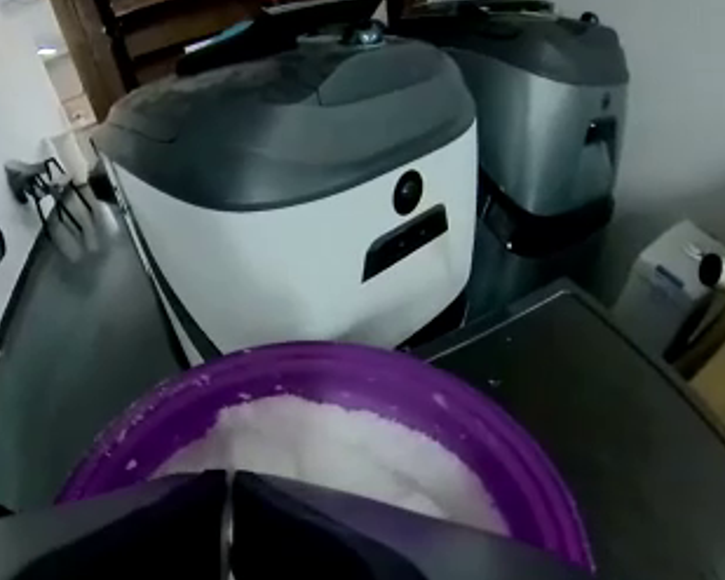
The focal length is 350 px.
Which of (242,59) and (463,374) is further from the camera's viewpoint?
(242,59)

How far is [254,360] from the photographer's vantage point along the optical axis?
0.440 feet

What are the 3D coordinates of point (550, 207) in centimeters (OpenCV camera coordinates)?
(43.7, -18.4, 82.7)

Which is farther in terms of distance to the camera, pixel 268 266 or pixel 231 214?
pixel 268 266

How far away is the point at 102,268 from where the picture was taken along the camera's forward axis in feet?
6.180

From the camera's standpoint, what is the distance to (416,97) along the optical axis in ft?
1.265

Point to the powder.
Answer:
(315,452)

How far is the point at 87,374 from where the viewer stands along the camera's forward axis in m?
1.257

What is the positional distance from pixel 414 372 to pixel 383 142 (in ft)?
0.983

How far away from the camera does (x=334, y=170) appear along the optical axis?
1.129 ft

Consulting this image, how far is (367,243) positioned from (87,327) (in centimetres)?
179.8

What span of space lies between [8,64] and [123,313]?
3.493 meters

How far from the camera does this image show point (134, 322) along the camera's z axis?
1517mm

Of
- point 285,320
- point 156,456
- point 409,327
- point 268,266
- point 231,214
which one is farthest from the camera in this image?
point 409,327

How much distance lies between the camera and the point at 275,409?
144 millimetres

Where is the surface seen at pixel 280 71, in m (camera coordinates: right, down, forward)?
(-0.071, -0.225, 0.327)

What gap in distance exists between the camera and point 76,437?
1022 mm

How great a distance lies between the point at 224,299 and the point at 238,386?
0.962ft
